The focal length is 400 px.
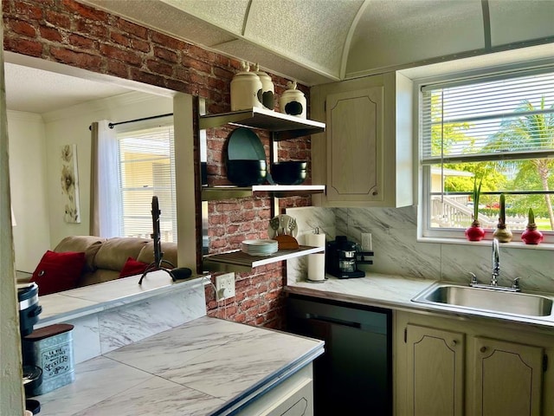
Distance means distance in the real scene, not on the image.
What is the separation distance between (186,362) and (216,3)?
1.43 meters

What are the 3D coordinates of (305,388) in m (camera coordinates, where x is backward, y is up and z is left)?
(-1.51, -0.68, -0.11)

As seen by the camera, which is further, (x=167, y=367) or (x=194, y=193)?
(x=194, y=193)

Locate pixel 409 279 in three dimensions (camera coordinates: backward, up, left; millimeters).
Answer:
(-2666, -479, -891)

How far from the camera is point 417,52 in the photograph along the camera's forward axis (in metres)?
2.36

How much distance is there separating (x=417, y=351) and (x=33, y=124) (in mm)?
4043

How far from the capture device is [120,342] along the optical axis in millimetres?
1558

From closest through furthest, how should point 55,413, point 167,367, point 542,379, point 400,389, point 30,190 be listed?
point 55,413 < point 167,367 < point 542,379 < point 400,389 < point 30,190

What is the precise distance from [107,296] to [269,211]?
111 centimetres

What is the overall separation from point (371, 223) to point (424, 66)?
1.10m

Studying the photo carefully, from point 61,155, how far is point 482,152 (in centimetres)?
382

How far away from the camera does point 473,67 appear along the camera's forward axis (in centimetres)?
242

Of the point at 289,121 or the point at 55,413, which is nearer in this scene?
the point at 55,413

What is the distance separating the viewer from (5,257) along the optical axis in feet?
1.52

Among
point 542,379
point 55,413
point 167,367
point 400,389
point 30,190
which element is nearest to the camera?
point 55,413

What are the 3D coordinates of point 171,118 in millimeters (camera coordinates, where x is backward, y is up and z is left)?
(-3430, 773, 907)

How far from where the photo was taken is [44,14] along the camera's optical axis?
1.36 m

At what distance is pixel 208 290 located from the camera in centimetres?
200

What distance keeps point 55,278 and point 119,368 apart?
1.75 meters

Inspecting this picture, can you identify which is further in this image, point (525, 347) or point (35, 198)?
point (35, 198)

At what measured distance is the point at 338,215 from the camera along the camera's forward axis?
9.97 feet

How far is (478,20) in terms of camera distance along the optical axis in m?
2.17

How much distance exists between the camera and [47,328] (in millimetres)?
1276
